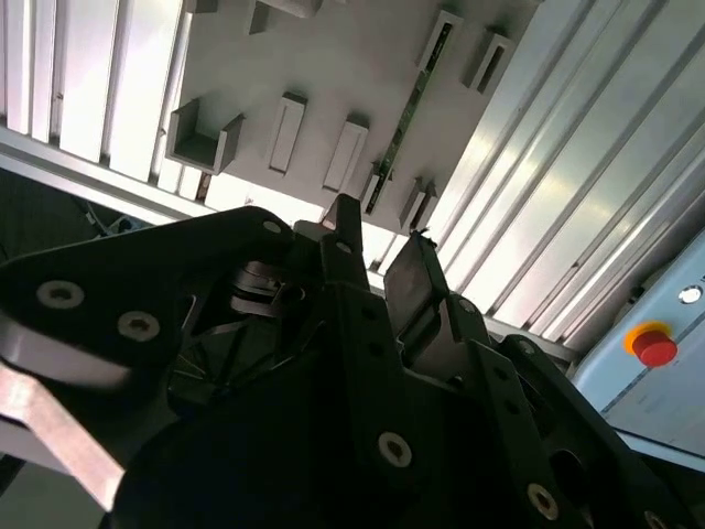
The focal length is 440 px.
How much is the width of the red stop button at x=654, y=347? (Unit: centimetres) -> 3
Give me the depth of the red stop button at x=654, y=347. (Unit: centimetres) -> 35
